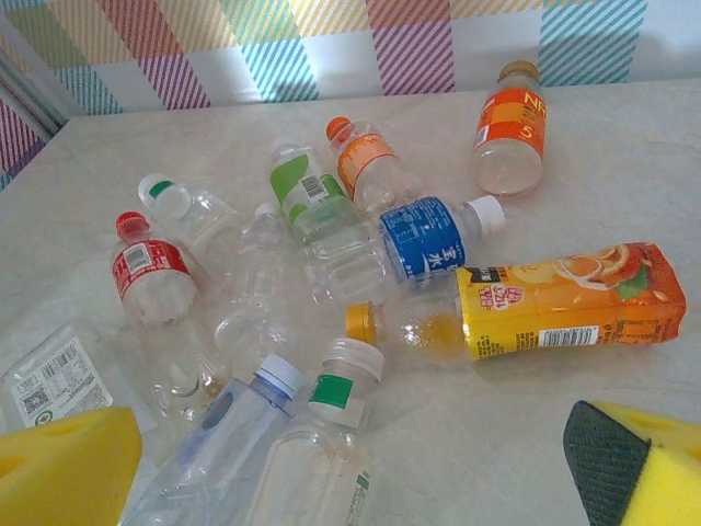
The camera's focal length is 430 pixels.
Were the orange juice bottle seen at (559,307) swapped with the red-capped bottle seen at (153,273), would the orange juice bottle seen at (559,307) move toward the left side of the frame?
Yes
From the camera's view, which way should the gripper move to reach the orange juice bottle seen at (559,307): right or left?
Right
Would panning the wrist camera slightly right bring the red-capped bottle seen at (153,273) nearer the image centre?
No
